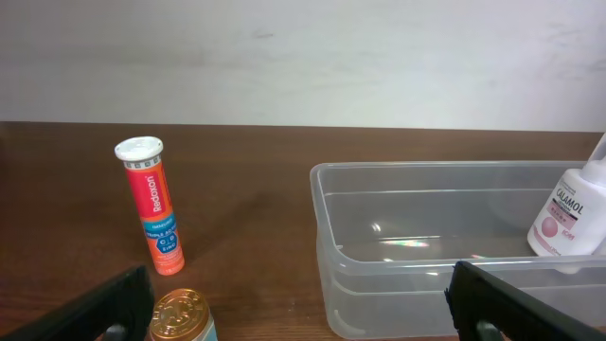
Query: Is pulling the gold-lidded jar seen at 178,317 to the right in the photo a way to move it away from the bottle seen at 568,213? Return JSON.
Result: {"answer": "no"}
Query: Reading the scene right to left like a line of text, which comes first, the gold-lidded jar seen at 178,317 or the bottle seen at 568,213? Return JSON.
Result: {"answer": "the bottle"}
